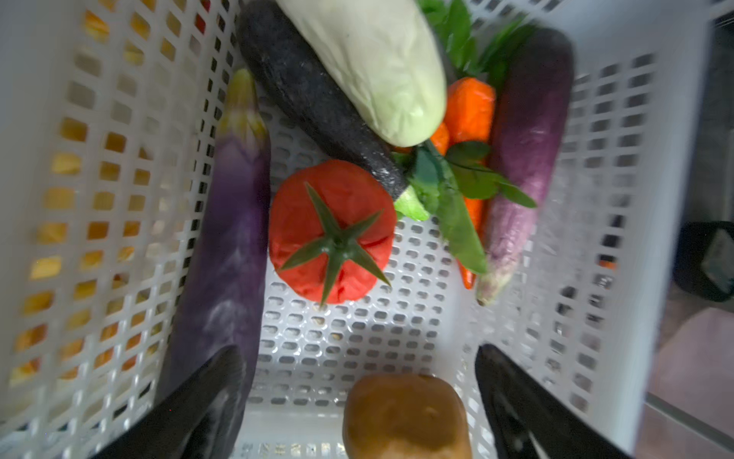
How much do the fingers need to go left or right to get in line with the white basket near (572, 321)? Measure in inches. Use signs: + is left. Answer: -4.7
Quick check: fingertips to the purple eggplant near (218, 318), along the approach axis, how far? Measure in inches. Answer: 1.4
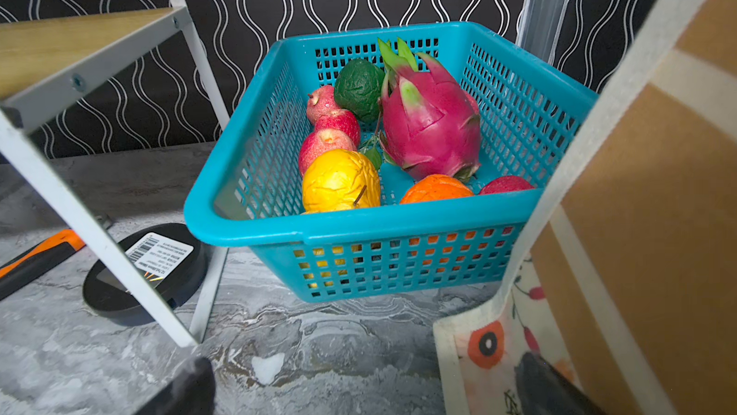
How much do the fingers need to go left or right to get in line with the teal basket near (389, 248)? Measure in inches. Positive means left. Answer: -0.5
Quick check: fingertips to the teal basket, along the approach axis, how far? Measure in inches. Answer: 3.0
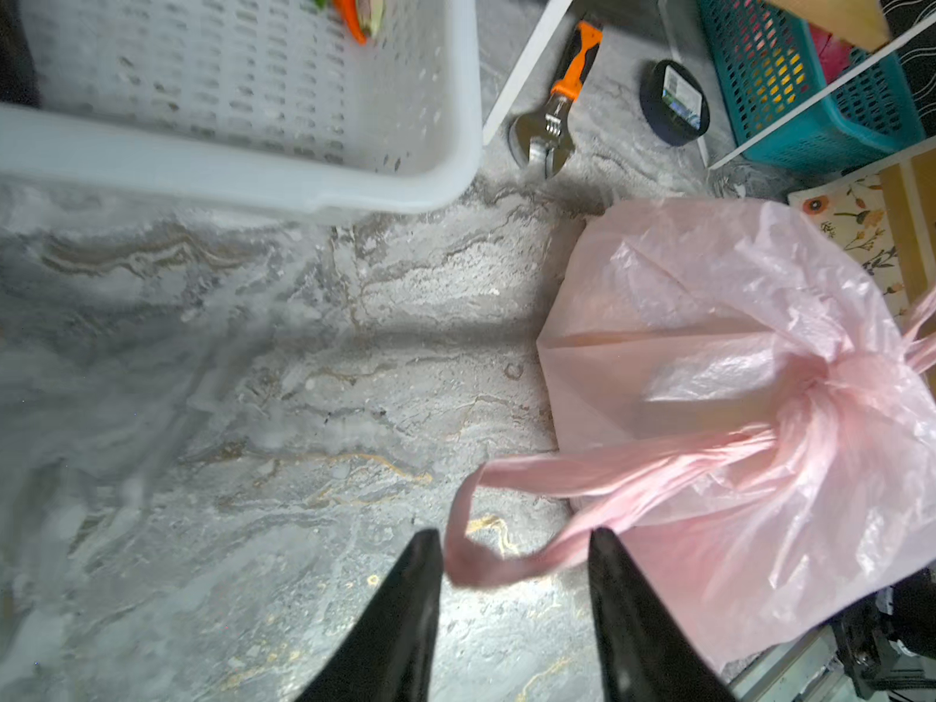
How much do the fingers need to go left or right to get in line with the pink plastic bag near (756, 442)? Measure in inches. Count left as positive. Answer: -3.7
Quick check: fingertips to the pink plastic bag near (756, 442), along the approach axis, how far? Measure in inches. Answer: 2.2
